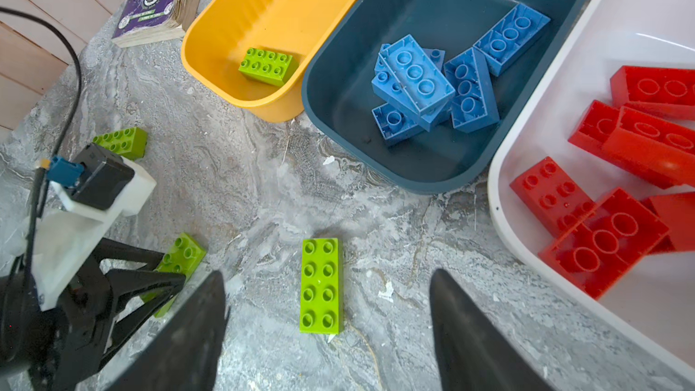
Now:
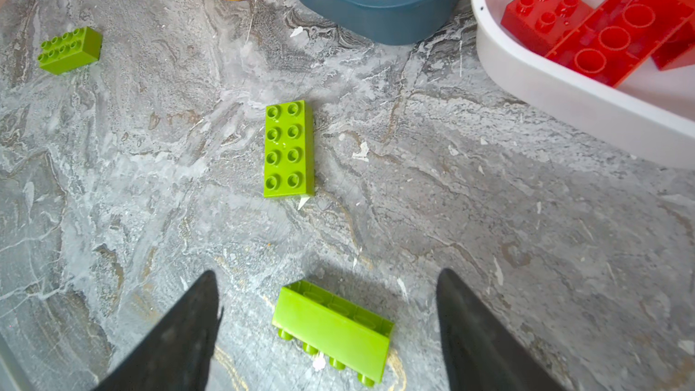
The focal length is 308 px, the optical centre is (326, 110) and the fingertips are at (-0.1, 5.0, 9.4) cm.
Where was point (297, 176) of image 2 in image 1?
[331, 317]
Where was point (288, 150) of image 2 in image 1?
[323, 288]
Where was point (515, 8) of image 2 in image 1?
[523, 183]
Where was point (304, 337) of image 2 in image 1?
out of view
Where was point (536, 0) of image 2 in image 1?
[540, 180]
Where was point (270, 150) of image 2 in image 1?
[307, 286]
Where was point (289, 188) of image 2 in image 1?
[323, 328]
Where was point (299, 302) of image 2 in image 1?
out of view
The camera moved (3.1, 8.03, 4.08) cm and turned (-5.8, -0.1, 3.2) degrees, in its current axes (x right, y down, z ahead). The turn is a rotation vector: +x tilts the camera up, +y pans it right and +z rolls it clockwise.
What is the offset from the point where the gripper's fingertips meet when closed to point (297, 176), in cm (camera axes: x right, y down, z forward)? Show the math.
Same point in image 1: (331, 317)
Lens distortion: small, but non-square pixels can throw off triangulation
Depth ≈ 20.8 cm
Right of the camera ≈ -1.9 cm
Down from the camera ≈ 4.2 cm
Offset = (right, down, depth) - fingertips = (-1.9, 4.2, 20.8) - (-0.1, 5.0, 9.4) = (-1.8, -0.8, 11.4) cm
Would closing now pinch that exact spot? no
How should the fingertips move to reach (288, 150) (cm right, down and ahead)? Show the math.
Same point in image 1: (323, 288)
Lens distortion: small, but non-square pixels can throw off triangulation
Depth ≈ 21.4 cm
Right of the camera ≈ -2.6 cm
Down from the camera ≈ 2.6 cm
Offset = (right, down, depth) - fingertips = (-2.6, 2.6, 21.4) - (-0.1, 5.0, 9.4) = (-2.5, -2.4, 12.0) cm
Would closing now pinch that exact spot? no
